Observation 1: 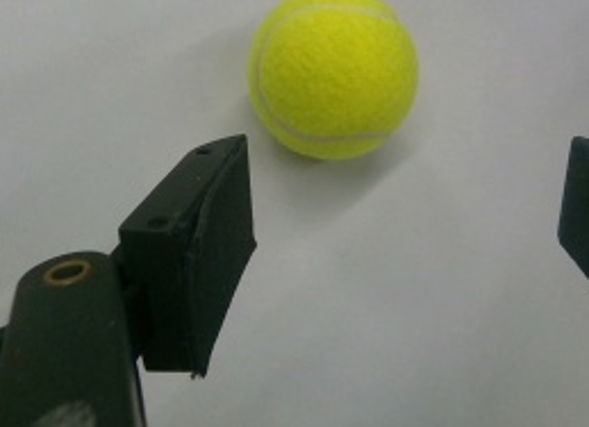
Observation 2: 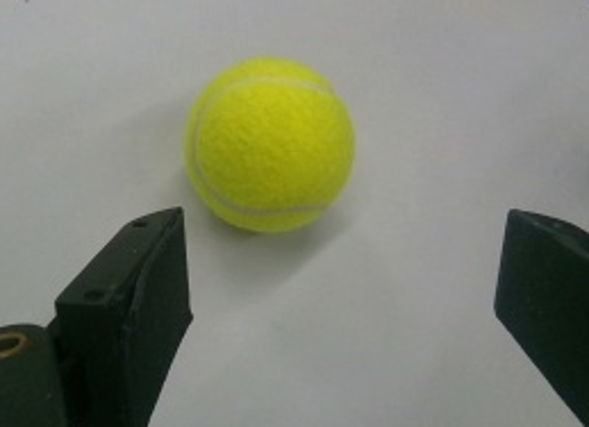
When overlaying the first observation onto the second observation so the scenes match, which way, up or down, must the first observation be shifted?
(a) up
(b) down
b

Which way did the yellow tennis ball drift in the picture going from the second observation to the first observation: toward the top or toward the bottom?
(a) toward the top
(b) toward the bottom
a

